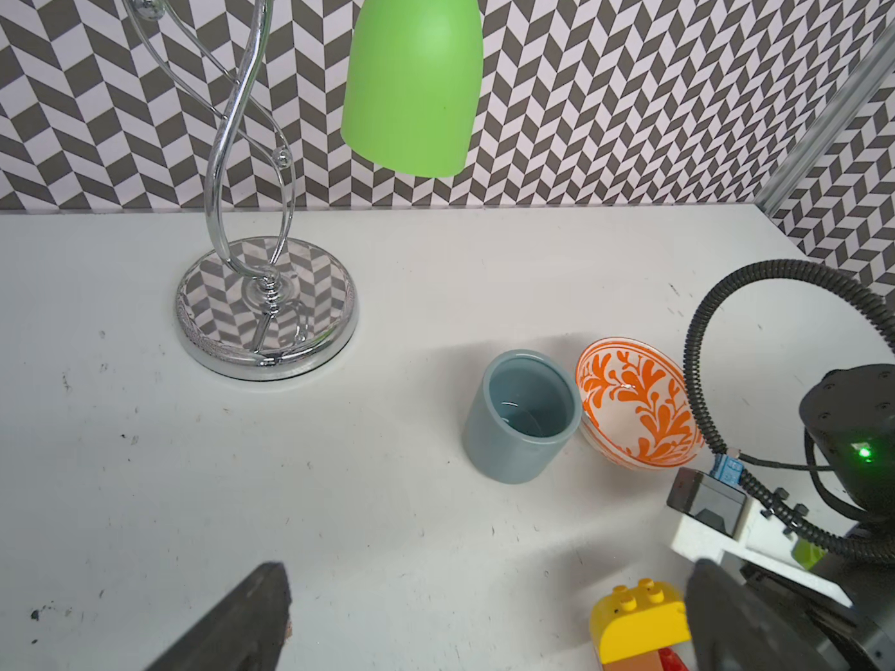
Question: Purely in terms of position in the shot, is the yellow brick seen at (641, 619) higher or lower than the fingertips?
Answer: lower

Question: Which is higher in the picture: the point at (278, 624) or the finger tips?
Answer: the finger tips

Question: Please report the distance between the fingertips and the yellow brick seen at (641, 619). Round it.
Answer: 21cm

